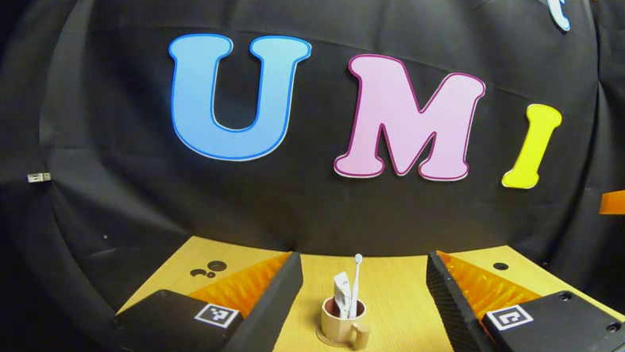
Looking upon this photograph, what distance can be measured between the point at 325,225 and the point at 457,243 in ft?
1.36

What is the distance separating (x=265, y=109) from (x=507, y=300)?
1.752ft

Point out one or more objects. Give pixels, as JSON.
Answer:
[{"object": "round coaster", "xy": [326, 340]}, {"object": "flat white toothpaste", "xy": [341, 293]}]

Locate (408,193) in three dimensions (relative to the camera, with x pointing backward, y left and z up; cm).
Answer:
(-61.1, -24.1, -5.4)

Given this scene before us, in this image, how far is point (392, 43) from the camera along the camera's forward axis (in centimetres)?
46.6

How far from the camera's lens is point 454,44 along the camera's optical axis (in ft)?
1.50

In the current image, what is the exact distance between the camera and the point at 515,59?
44.9cm

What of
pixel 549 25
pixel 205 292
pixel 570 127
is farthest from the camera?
pixel 570 127

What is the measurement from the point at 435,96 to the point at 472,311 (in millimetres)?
559

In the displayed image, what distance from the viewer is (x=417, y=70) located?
1.602 ft

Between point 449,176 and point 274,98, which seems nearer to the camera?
point 274,98

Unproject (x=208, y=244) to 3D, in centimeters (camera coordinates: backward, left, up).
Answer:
(-70.0, 32.0, -23.6)

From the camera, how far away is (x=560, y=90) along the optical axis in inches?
18.10

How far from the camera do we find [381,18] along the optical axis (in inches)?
17.41

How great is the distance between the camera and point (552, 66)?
435 millimetres

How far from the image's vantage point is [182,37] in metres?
0.45

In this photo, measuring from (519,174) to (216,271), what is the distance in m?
0.91
